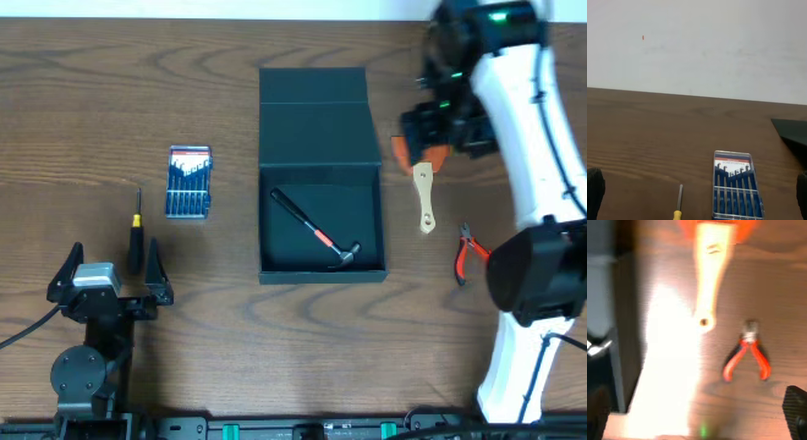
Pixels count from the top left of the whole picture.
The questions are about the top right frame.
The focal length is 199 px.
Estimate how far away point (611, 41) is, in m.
0.578
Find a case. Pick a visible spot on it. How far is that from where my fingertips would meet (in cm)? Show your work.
Where the fingertips would meet: pixel (699, 180), depth ≈ 9.5 cm
Case: pixel (735, 192), depth ≈ 29.4 cm
Forward = object depth - fingertip depth = 29.4 - 9.5 = 19.9 cm
Right of the fingertips ≈ 5.1 cm
Down from the fingertips ≈ 8.9 cm
Total distance = √(forward² + right² + down²) = √(19.9² + 5.1² + 8.9²) = 22.4 cm
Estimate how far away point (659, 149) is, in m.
0.394
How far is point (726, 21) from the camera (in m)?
0.527
